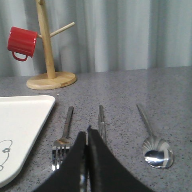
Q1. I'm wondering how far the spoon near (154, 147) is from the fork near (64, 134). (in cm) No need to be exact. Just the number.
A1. 14

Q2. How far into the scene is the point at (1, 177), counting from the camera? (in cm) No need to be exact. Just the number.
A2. 24

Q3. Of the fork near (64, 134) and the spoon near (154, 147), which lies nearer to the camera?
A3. spoon

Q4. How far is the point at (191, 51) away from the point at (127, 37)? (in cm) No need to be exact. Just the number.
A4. 21

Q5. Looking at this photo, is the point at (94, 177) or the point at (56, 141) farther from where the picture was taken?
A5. point at (56, 141)

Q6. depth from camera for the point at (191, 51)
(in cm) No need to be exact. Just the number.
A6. 66

